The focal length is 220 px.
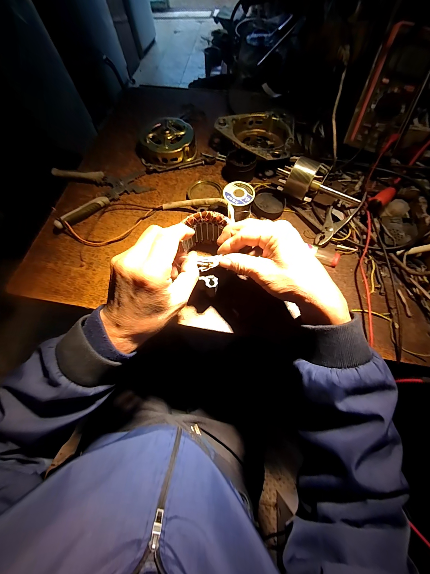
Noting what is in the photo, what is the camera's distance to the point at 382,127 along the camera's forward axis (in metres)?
0.41

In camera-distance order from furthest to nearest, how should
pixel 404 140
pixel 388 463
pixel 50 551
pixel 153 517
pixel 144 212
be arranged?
pixel 404 140, pixel 144 212, pixel 153 517, pixel 388 463, pixel 50 551

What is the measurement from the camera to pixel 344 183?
43.7 cm

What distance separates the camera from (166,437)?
0.33m

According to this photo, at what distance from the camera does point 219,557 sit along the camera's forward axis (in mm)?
225

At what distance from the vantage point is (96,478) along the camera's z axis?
0.835 feet

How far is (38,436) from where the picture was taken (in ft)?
0.78

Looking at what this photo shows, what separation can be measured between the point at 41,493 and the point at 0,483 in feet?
0.14

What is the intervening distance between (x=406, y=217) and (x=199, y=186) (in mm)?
376

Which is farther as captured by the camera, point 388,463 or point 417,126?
point 417,126

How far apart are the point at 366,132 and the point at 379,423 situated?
1.573ft

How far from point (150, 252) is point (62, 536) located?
0.27m

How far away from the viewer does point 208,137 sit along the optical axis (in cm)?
49.7

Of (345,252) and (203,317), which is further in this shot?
(345,252)

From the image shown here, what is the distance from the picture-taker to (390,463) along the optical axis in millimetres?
217

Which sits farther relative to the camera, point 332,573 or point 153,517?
point 153,517

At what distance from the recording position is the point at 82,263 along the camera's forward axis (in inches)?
14.38

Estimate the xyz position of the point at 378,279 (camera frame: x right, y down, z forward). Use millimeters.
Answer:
(258, -11, 348)

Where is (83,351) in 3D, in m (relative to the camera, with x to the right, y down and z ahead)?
(-0.135, 0.066, 0.227)

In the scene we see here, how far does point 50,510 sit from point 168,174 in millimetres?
505

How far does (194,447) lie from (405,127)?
2.145 feet

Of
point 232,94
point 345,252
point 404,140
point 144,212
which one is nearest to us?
point 345,252

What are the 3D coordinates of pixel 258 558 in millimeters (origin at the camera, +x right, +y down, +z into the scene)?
(43, 270, 219)
